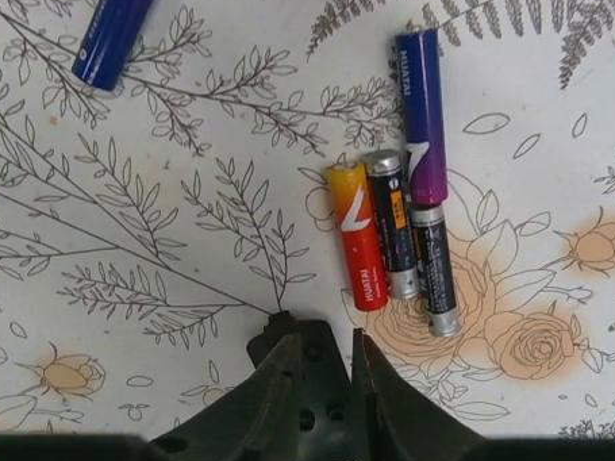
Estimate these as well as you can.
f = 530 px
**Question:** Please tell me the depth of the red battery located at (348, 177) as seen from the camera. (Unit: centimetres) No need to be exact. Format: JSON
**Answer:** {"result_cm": 14}

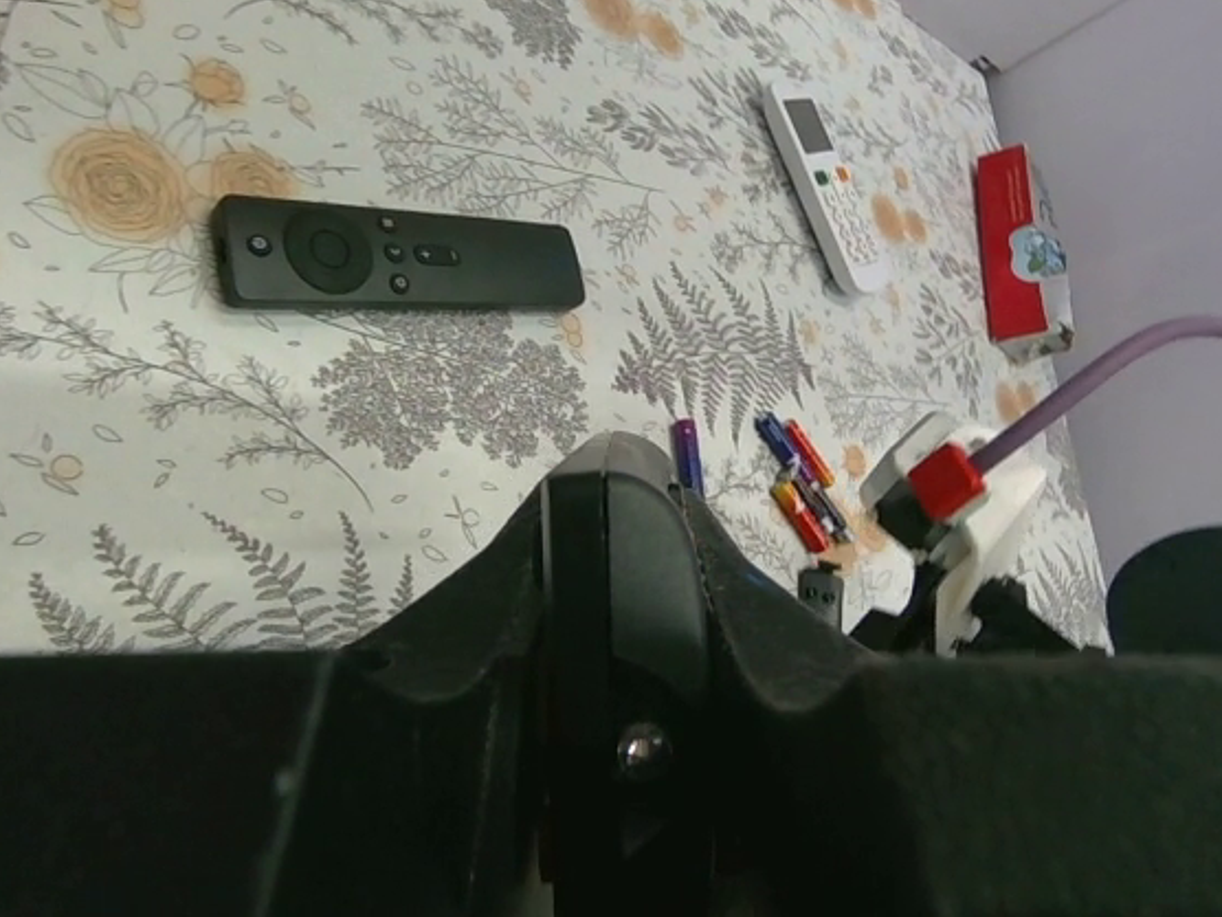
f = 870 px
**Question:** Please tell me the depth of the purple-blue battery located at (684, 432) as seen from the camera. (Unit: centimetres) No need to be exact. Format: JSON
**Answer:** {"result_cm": 40}

